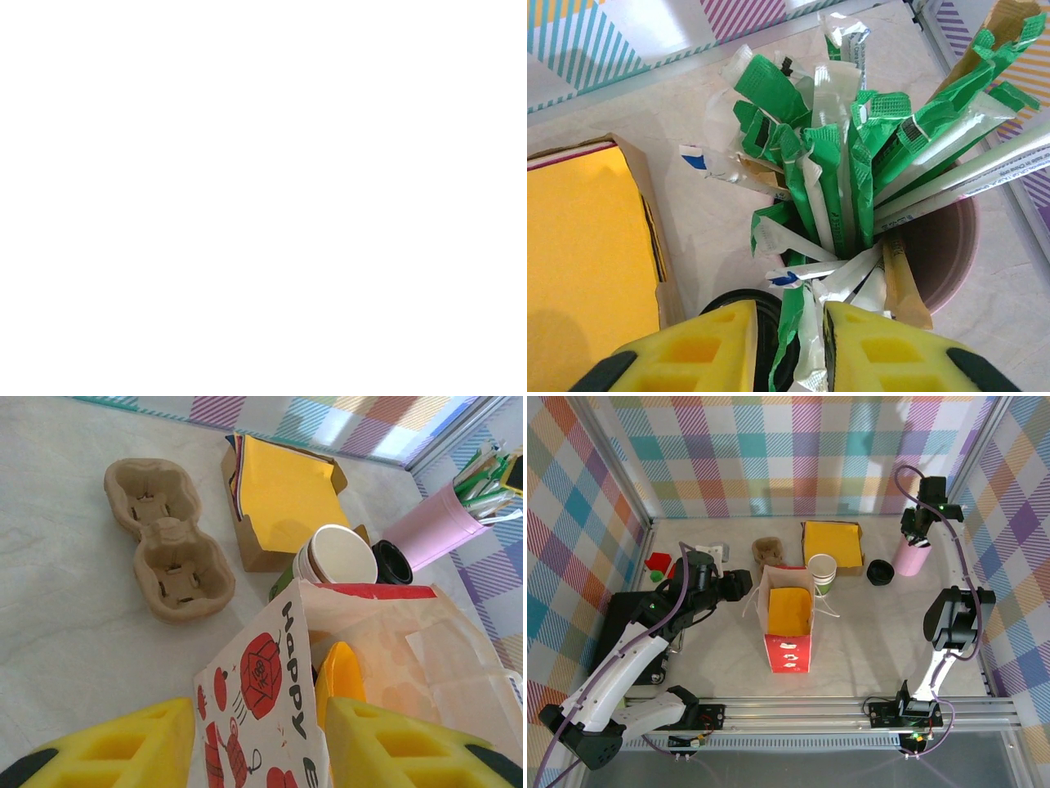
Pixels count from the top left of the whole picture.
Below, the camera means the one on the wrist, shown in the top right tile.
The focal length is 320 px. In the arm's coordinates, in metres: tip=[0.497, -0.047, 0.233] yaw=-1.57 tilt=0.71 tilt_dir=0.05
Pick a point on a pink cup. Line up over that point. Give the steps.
Pink cup: at (944, 262)
Where the gripper would land: (801, 290)
Gap right in the image ≈ 0.078 m
Gap up in the image ≈ 0.019 m
Image right, in the arm's axes = (cos(yaw), sin(yaw)) = (cos(-1.57), sin(-1.57)) = (0.001, -1.000)
Image up, in the arm's axes = (-sin(yaw), cos(yaw)) = (1.000, 0.001)
Move = gap right · image right + gap up · image up = 0.078 · (0.001, -1.000) + 0.019 · (1.000, 0.001) = (0.019, -0.078) m
New position = tip + move = (0.497, -0.047) + (0.019, -0.078) = (0.516, -0.125) m
Distance to move = √(0.019² + (-0.078)²) = 0.080 m
Lined up before the move (within 0.02 m)? 0.080 ≥ 0.02, so no
